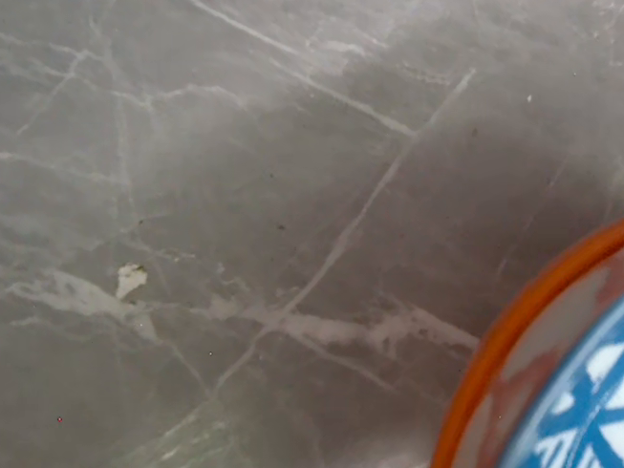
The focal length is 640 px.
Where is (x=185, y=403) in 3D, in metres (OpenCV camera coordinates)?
(-0.027, 0.036, 0.160)

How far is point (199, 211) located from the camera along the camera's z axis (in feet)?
0.515

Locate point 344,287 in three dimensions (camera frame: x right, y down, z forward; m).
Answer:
(0.009, 0.012, 0.155)

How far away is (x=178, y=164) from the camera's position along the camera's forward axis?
157 mm

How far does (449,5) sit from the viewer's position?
0.149 meters

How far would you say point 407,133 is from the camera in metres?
0.151

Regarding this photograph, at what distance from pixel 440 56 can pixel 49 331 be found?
0.106 meters

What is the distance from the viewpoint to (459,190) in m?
0.151

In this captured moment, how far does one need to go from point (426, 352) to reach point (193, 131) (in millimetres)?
73

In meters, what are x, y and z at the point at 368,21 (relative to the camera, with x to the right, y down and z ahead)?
(0.014, -0.047, 0.151)

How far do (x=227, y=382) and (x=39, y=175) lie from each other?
0.060m

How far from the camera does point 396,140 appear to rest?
15.2cm

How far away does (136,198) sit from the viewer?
0.158 meters

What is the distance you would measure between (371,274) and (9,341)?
0.081 metres

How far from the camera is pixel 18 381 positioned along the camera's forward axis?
0.163 meters

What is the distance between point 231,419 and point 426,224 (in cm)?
6.2

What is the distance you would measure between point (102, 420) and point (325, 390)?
0.050 meters

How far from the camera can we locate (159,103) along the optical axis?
156 millimetres
